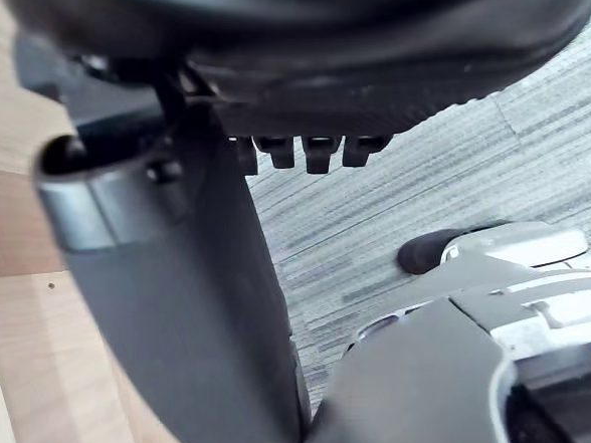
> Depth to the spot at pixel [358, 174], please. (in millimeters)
587 millimetres
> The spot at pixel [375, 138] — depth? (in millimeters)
110 millimetres
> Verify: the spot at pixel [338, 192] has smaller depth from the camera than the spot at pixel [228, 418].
no
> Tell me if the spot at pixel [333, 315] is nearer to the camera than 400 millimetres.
no
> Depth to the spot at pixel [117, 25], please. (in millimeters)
42 millimetres
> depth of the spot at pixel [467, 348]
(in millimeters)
94 millimetres
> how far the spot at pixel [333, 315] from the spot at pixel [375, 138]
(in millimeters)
536 millimetres
